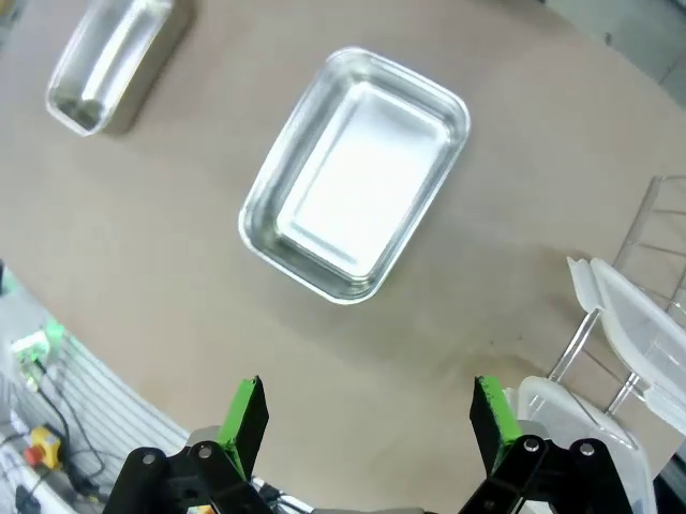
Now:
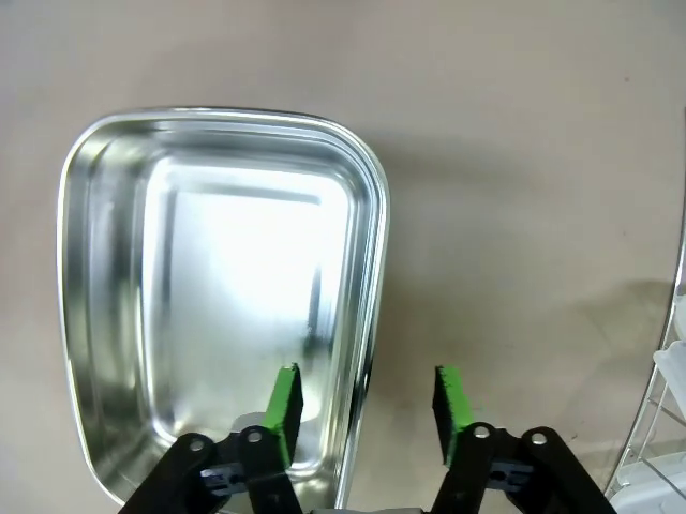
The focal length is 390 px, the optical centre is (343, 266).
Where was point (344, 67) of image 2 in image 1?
[464, 80]
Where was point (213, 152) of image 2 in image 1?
[386, 92]
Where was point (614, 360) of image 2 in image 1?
[556, 297]
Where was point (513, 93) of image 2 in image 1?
[543, 126]
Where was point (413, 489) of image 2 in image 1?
[410, 325]
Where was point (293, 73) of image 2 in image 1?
[439, 72]
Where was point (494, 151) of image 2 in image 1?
[522, 149]
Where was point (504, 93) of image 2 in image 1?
[538, 124]
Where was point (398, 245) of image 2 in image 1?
[458, 173]
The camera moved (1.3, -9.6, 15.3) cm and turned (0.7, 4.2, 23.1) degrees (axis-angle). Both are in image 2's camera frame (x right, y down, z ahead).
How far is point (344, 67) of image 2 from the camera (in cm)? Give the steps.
In image 1: (464, 80)
Lens distortion: too large to triangulate
Depth by eye ≈ 16.5 cm
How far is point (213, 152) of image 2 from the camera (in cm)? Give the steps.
In image 1: (386, 92)
Lens distortion: too large to triangulate
Depth by eye ≈ 16.9 cm
